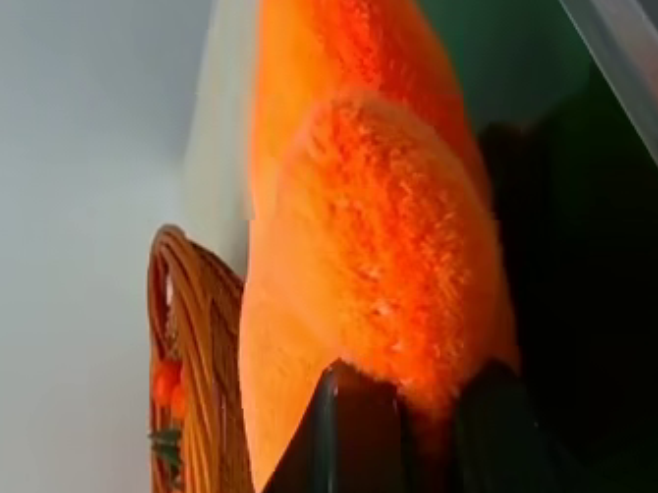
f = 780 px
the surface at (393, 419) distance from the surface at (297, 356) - 2.1 centimeters
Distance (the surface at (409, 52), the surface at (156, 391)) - 52.1 centimeters
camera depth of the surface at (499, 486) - 6.6 centimeters
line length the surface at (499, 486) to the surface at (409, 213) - 3.0 centimeters
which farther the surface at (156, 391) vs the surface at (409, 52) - The surface at (156, 391)
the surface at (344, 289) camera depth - 8.1 centimeters
